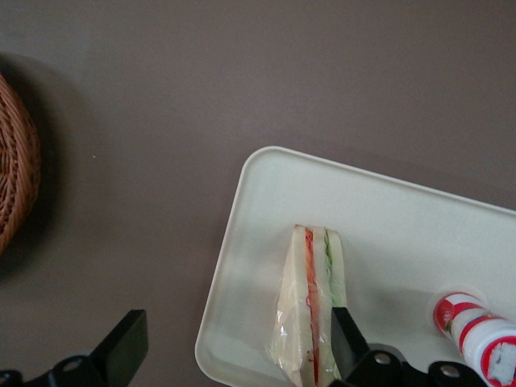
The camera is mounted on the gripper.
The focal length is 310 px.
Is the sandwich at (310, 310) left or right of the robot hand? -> right
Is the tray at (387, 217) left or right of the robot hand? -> right
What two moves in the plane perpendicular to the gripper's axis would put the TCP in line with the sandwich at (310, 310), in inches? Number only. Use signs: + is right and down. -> [2.1, 2.1]
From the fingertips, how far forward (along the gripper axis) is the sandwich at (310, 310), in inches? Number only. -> 3.2
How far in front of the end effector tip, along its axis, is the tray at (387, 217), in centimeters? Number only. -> 15.8
